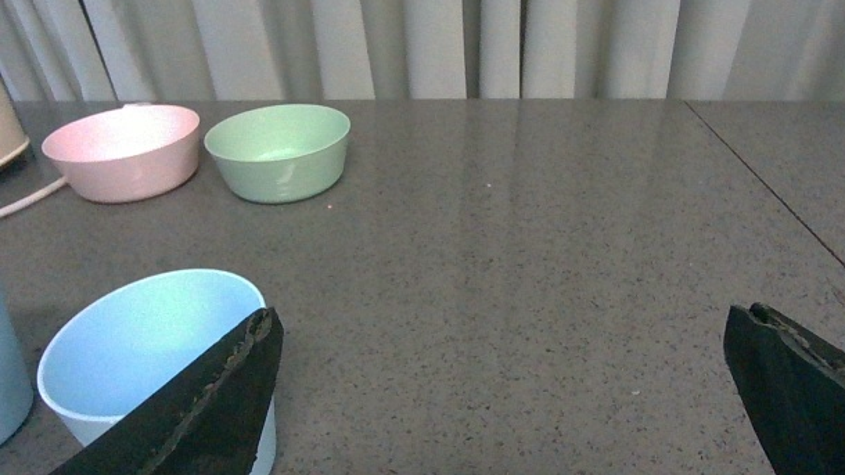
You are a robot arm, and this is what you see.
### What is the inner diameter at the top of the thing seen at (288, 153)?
114 mm

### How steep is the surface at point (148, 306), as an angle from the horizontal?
78 degrees

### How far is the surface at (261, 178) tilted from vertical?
14 degrees

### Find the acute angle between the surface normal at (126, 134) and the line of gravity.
57 degrees

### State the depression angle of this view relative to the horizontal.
34 degrees

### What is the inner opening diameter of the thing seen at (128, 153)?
111 mm

